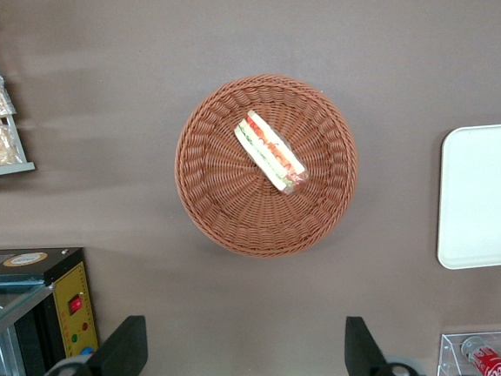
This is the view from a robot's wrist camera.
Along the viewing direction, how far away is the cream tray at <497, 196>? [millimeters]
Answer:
621 millimeters
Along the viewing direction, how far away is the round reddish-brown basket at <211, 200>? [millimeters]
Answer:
593 millimeters
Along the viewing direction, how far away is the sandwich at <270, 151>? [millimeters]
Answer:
491 millimeters
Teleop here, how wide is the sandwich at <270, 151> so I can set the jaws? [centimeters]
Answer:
5.2 centimeters
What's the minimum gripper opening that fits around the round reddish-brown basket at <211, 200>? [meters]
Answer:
0.291 meters
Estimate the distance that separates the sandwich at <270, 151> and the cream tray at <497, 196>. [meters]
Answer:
0.444 meters
